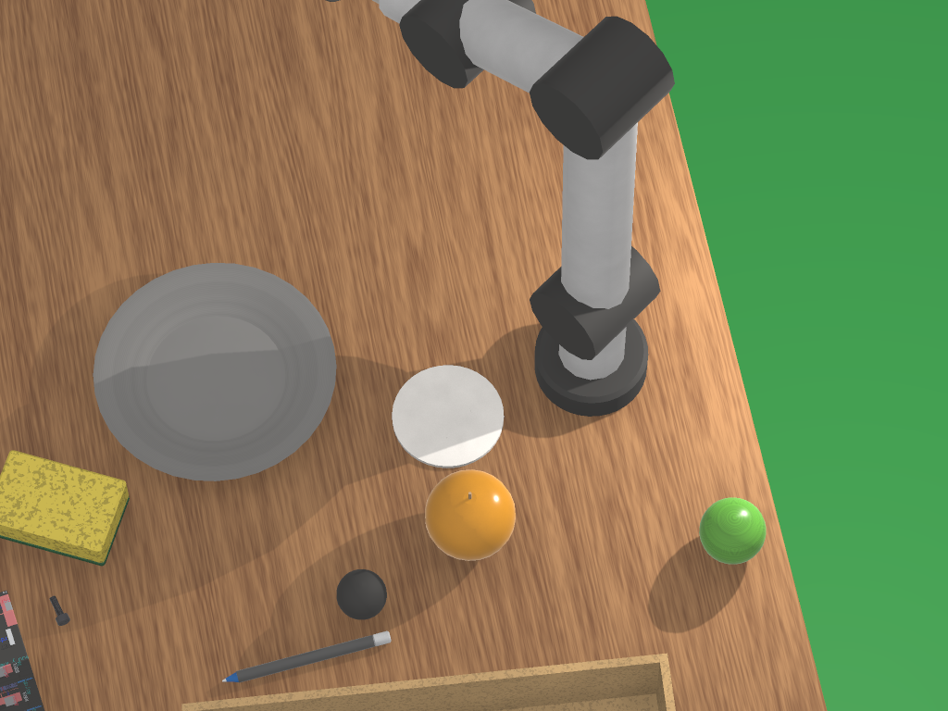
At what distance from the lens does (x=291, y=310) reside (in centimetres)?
314.6

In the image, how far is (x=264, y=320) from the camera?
124.03 inches

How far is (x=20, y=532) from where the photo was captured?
3.039 metres

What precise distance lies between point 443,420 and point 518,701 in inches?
10.76

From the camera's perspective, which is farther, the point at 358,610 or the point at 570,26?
the point at 570,26

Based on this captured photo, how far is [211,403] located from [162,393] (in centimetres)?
4.4

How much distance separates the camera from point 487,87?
3263mm

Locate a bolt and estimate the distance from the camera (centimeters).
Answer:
(61, 616), 302.2 centimeters

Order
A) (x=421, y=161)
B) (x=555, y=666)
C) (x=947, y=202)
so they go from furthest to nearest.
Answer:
(x=947, y=202), (x=421, y=161), (x=555, y=666)

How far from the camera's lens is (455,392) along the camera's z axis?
10.243 feet

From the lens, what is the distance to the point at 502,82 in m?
3.265

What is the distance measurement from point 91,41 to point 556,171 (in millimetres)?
448

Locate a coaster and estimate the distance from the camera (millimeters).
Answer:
(447, 417), 3111 millimeters

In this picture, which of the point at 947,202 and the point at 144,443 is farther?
the point at 947,202

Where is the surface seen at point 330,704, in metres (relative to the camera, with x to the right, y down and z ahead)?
(-0.118, 0.287, 2.938)

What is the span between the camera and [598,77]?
2673mm

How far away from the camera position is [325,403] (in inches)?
122.10

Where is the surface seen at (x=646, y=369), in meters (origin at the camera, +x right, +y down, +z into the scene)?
(0.151, 0.013, 3.119)

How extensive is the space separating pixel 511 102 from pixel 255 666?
59.3cm
